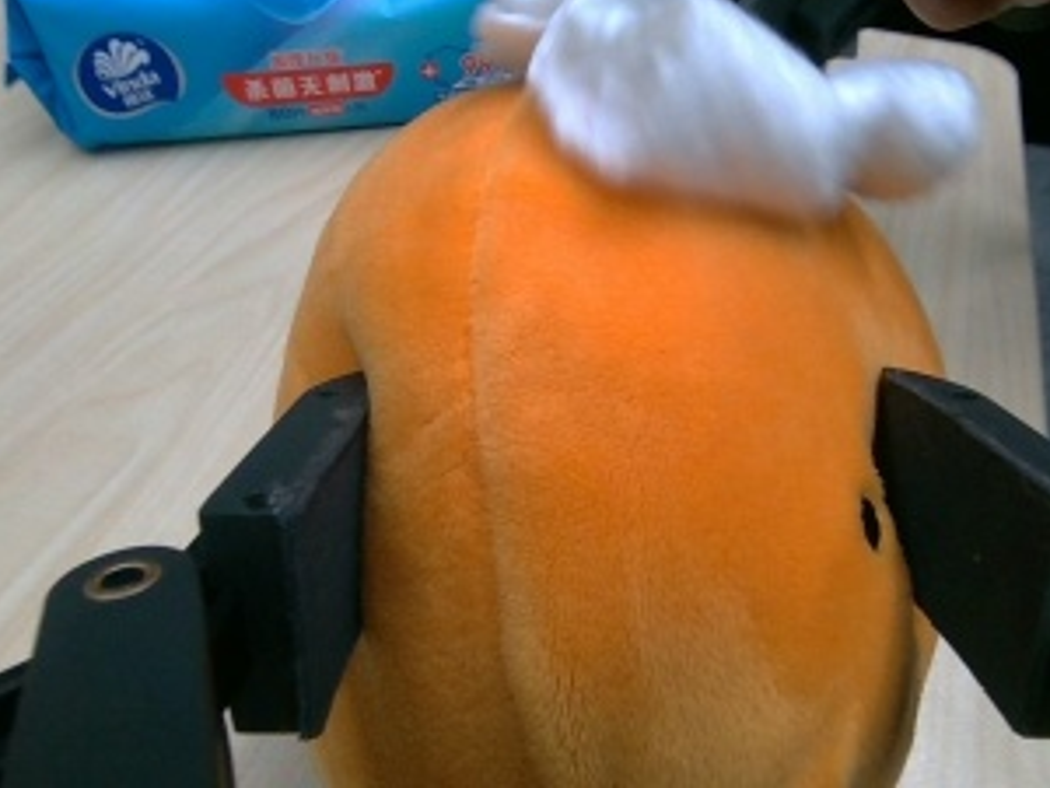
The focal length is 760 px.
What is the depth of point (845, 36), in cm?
10.4
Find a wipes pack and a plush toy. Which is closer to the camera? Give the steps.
Wipes pack: at (176, 43), depth ≈ 26.2 cm
Plush toy: at (610, 295), depth ≈ 7.3 cm
Compare the depths: 7.3 < 26.2
Closer to the camera: plush toy
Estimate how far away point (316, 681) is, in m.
0.069
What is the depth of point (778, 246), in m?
0.082
